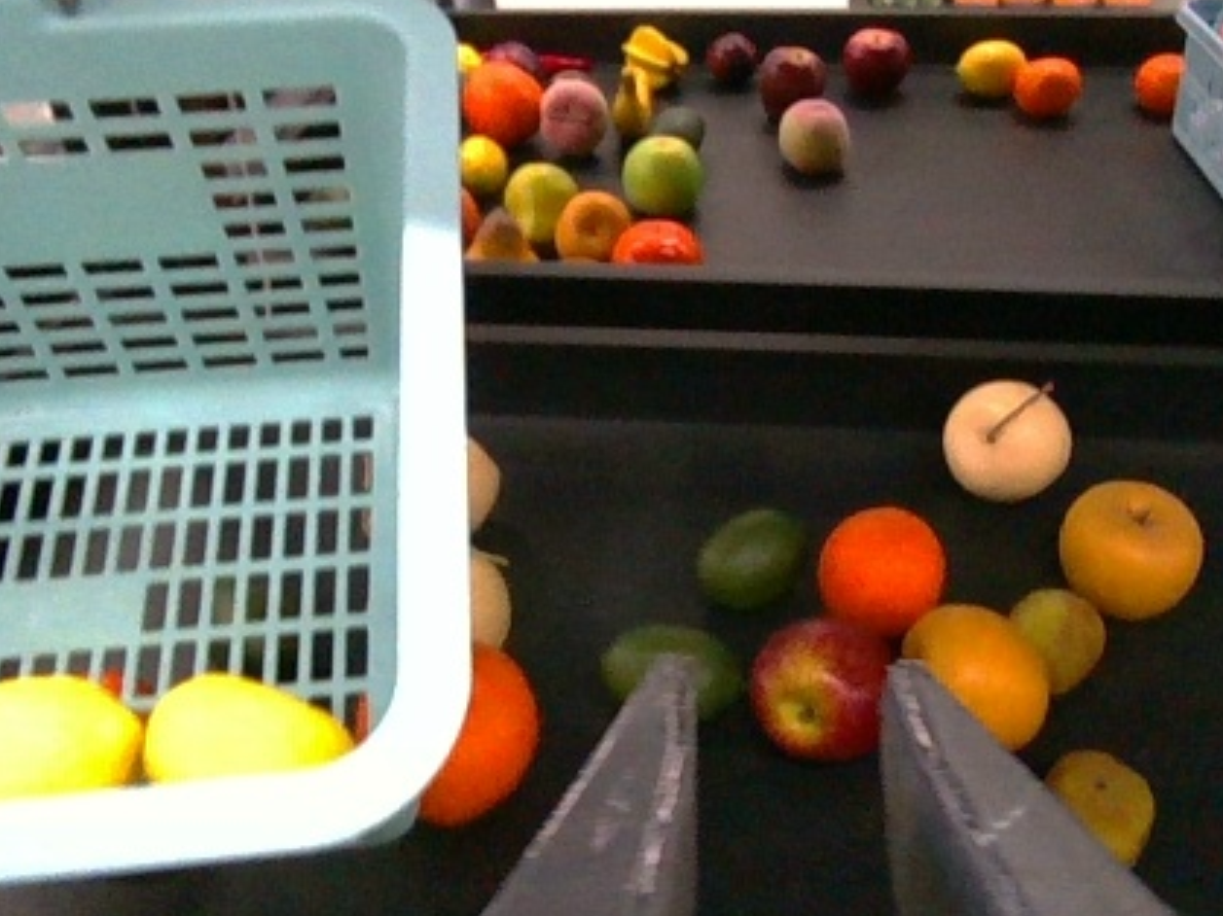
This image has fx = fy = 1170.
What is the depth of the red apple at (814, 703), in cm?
63.2
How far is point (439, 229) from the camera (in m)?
0.342
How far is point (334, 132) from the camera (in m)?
0.777
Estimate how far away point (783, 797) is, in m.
0.630
